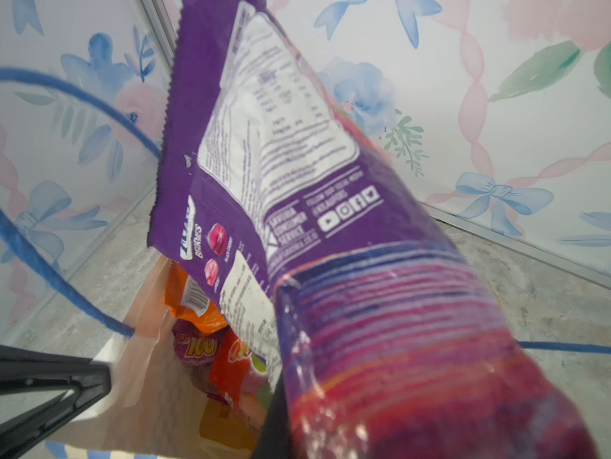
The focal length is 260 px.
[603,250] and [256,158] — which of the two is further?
[603,250]

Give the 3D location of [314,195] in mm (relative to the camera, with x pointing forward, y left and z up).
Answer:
(74, -3, 9)

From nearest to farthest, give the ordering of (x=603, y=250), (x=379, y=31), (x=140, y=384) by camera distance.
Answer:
(x=140, y=384), (x=379, y=31), (x=603, y=250)

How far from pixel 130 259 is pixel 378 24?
547 mm

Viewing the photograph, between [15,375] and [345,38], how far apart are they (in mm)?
471

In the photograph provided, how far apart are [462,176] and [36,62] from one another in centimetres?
70.2

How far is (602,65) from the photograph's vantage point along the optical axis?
28.3cm

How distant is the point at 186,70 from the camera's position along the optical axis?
4.16 inches

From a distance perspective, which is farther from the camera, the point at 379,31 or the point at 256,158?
the point at 379,31

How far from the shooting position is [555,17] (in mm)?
275

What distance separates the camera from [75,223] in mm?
508

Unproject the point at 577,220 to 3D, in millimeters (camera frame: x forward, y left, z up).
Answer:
(423, -461, 14)

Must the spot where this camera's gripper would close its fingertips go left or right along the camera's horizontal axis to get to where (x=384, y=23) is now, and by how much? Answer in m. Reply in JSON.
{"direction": "right", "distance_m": 0.107}

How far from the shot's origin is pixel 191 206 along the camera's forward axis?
13.7cm

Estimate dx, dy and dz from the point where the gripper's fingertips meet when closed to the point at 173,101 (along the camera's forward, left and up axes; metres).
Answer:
(0.021, 0.062, 0.104)

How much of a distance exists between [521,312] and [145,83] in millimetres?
826

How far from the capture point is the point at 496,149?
403 millimetres

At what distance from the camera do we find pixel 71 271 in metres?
0.501

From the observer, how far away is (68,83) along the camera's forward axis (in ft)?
1.414

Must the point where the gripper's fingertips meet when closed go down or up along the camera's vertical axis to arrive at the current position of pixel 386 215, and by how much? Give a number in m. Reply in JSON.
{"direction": "up", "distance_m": 0.054}

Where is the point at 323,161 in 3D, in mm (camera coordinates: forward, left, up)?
(77, -5, 19)

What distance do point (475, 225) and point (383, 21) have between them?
1.282 ft

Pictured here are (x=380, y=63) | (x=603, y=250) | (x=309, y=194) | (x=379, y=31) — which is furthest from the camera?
(x=603, y=250)

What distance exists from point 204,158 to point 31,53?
48.1 centimetres

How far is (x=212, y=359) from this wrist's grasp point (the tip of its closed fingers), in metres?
0.185

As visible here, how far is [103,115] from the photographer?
496 millimetres

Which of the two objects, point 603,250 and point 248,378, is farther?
point 603,250
